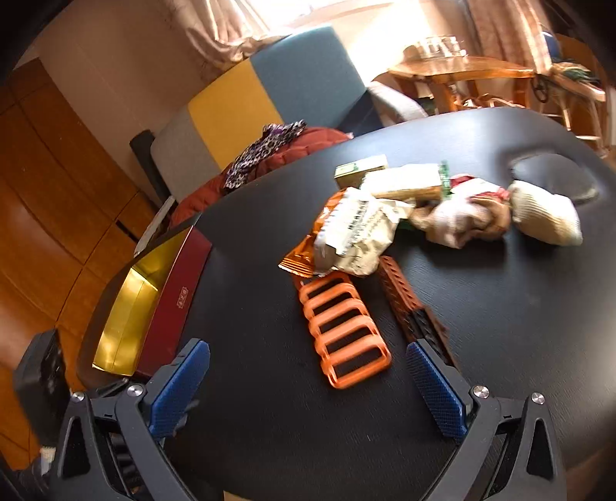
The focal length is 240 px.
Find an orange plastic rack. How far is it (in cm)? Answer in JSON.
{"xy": [322, 291], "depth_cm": 20.6}
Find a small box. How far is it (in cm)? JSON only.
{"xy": [349, 174], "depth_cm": 29.3}
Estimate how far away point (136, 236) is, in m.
1.33
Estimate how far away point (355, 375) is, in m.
0.16
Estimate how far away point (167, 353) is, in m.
0.27
